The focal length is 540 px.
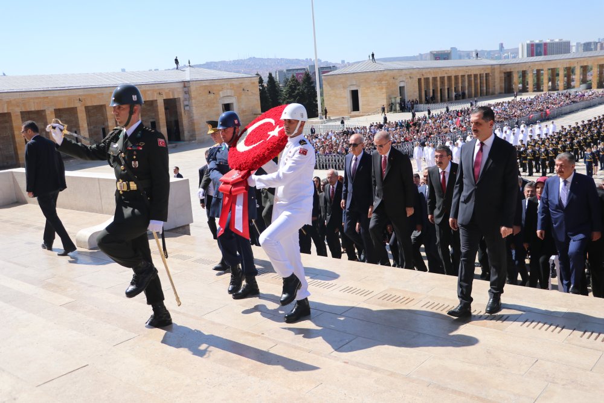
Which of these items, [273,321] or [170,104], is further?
[170,104]

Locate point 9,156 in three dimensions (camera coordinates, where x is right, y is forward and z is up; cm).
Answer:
(-1756, 3219, 269)

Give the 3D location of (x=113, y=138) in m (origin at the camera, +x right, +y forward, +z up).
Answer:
(-1.57, 4.46, 0.52)

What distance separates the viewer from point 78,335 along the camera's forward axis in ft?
13.7

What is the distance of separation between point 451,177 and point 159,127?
35.0 m

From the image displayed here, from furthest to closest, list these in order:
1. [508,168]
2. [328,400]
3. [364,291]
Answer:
[364,291] > [508,168] > [328,400]

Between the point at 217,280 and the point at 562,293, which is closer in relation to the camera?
the point at 562,293

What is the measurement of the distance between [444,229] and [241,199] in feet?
9.65

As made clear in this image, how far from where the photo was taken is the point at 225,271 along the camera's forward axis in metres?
6.15

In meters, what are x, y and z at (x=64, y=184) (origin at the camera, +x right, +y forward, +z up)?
(-3.31, 7.46, 0.24)

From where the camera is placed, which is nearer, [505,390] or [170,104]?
[505,390]

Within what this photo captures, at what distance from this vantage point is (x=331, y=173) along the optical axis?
315 inches

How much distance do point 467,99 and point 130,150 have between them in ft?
229

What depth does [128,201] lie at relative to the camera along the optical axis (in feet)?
13.8

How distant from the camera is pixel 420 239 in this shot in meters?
7.27

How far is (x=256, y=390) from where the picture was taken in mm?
3117

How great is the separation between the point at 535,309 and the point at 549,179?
6.46 feet

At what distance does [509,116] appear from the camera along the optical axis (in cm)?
3881

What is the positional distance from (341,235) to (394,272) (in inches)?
105

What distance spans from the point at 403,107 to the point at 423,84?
8.78 m

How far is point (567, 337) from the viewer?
12.9 feet

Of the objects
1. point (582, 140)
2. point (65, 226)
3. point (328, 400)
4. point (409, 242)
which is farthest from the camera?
point (582, 140)

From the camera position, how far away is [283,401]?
298 centimetres
